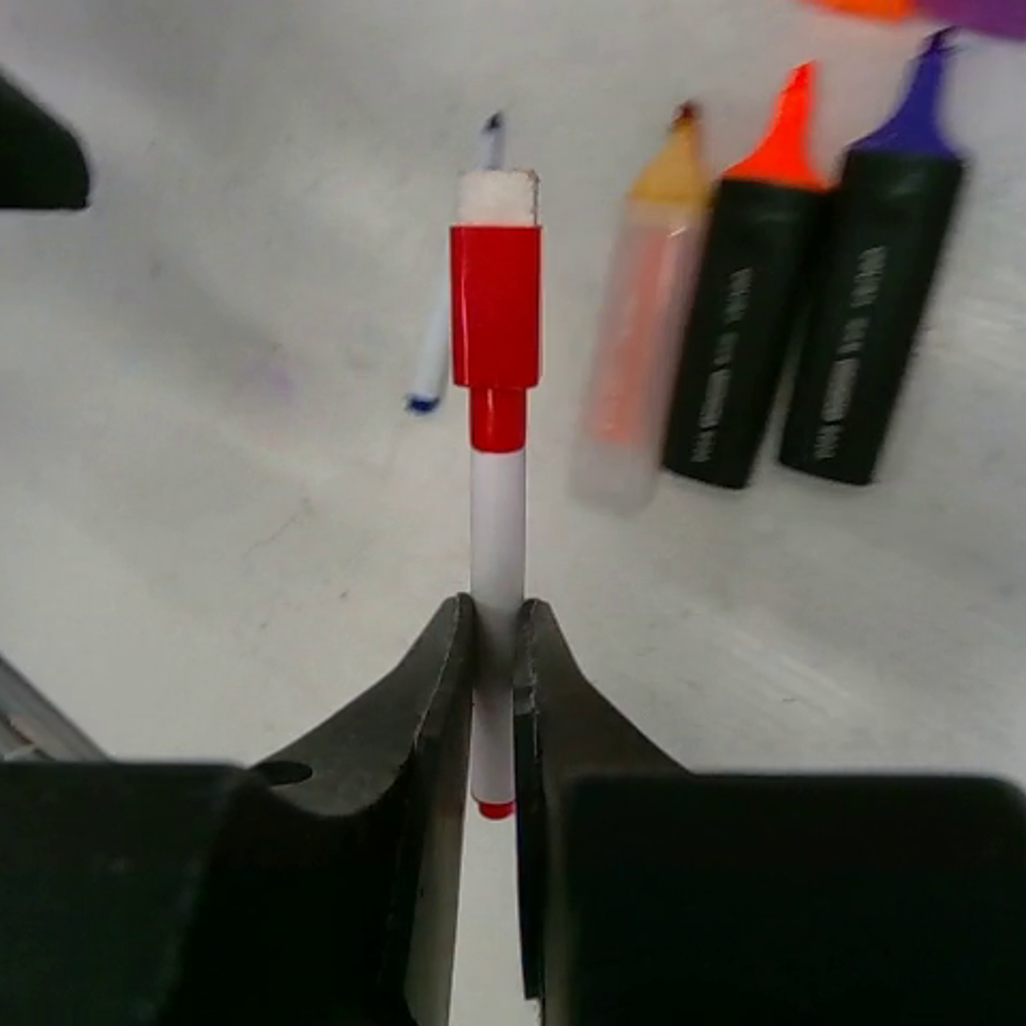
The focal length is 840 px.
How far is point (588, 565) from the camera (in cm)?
24.3
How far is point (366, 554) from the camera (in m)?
0.28
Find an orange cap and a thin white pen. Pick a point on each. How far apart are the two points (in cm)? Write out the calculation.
Orange cap: at (779, 161), depth ≈ 19.2 cm
Thin white pen: at (432, 372), depth ≈ 26.0 cm
Gap across the image ≈ 9.5 cm
Depth gap = 26.0 − 19.2 = 6.8 cm
Distance = √(gap across the image² + depth gap²) = √(9.5² + 6.8²) = 11.7 cm
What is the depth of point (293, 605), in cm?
29.9
